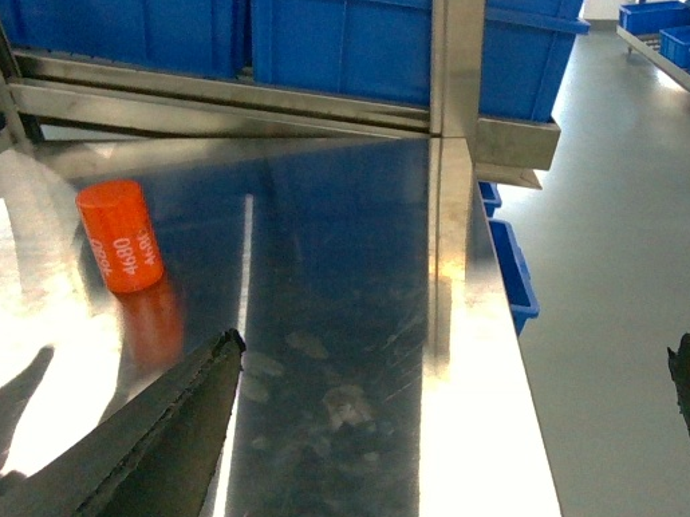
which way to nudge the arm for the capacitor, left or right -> Going by the photo, left.
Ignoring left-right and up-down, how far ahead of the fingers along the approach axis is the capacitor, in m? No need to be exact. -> Estimated 0.28 meters.
